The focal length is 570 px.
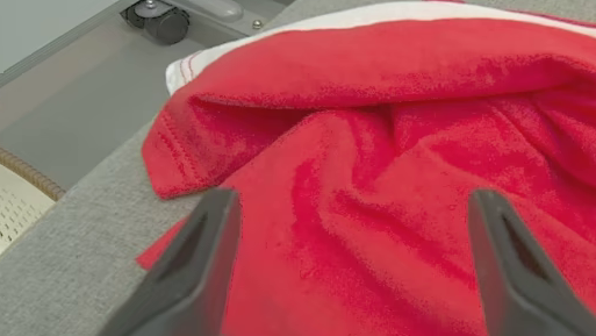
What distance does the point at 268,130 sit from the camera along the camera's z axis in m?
0.21

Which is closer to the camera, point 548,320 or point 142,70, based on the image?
point 548,320

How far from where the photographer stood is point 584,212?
186 mm

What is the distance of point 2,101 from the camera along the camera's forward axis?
80.5 cm

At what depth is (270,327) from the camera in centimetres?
15.9

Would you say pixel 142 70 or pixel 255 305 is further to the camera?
pixel 142 70

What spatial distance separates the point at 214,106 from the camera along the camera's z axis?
21.7cm

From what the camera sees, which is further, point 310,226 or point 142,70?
point 142,70

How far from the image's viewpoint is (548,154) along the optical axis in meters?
0.19

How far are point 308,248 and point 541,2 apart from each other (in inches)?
8.82

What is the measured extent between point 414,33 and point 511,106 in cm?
4.4

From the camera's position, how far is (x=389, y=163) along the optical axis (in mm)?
184

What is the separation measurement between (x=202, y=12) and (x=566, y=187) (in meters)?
0.74

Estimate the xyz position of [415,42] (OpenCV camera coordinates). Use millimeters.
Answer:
(42, -45, 201)

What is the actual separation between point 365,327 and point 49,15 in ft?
2.42

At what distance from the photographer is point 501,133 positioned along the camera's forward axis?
7.54 inches

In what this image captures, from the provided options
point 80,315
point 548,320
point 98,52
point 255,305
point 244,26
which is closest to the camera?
point 548,320

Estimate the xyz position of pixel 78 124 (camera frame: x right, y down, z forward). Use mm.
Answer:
(-303, -59, 807)

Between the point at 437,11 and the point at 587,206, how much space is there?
93 mm

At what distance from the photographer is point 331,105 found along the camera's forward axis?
20.3 cm

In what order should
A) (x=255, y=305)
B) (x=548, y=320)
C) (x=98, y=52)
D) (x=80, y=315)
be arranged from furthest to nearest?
1. (x=98, y=52)
2. (x=80, y=315)
3. (x=255, y=305)
4. (x=548, y=320)

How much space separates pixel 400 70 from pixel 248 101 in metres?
0.06

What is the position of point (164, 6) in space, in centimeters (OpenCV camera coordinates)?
(-20.5, -25.0, 89.6)
